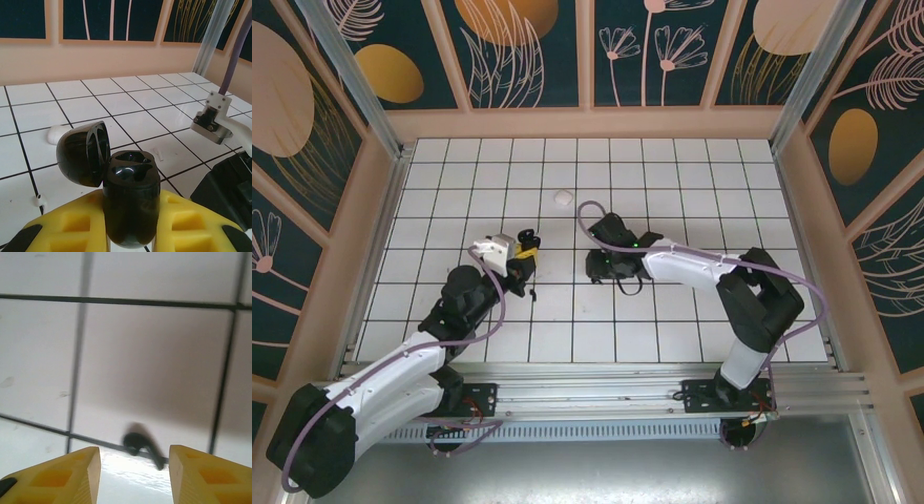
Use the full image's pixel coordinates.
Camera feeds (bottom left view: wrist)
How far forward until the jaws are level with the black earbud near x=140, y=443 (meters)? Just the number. 0.037
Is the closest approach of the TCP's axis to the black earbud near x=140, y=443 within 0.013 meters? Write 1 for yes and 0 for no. 0
